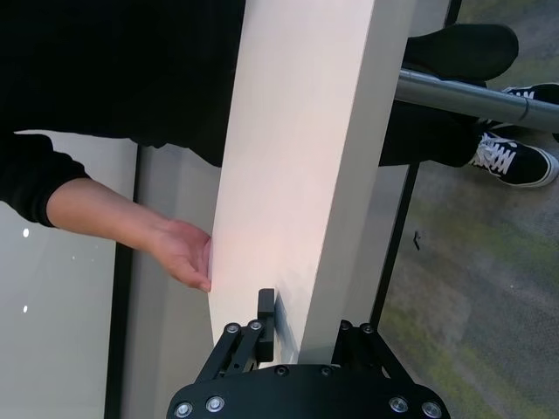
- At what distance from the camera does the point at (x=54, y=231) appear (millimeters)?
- roughly 1168 millimeters
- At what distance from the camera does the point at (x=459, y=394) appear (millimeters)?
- roughly 1025 millimeters
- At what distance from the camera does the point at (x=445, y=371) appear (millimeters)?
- roughly 1089 millimeters
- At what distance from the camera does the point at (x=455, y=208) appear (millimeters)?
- roughly 1138 millimeters
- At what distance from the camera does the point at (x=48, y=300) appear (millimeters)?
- roughly 1213 millimeters
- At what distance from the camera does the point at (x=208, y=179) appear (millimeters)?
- roughly 1256 millimeters
